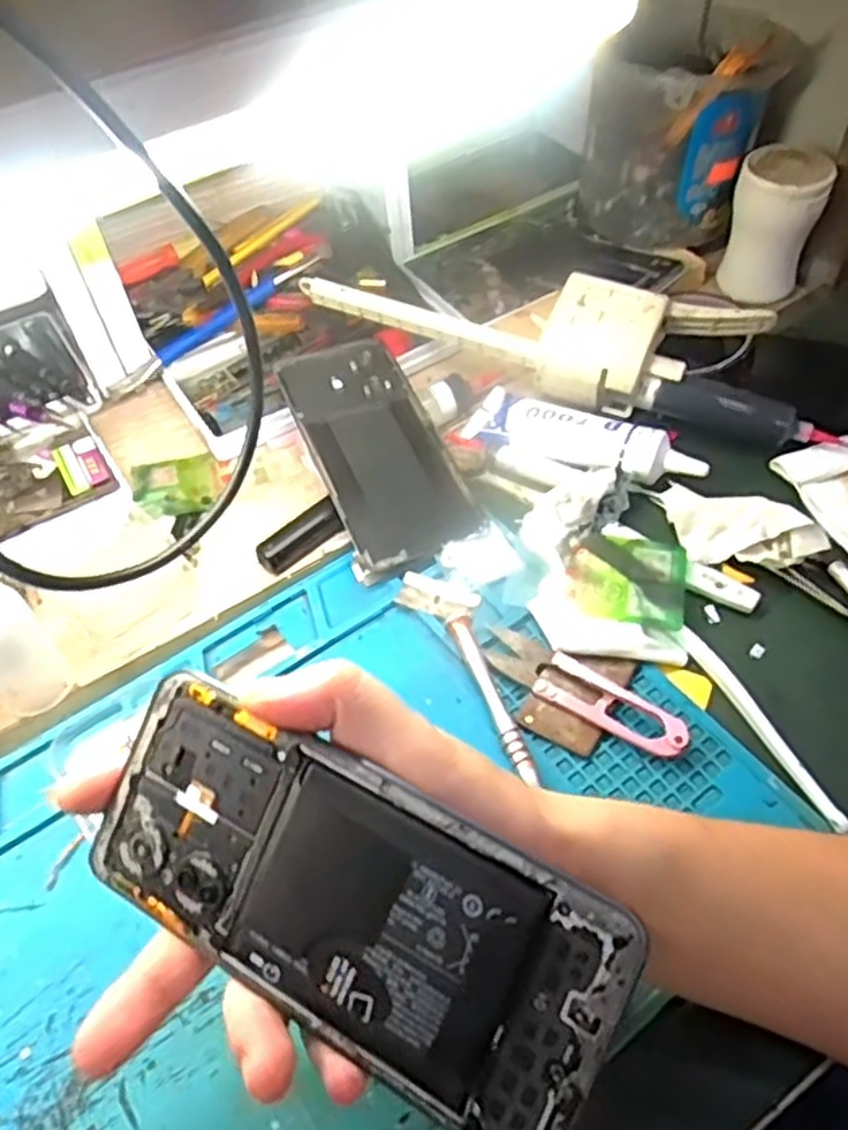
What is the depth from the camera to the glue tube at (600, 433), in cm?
46.3
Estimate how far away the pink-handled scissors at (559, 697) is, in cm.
37.2
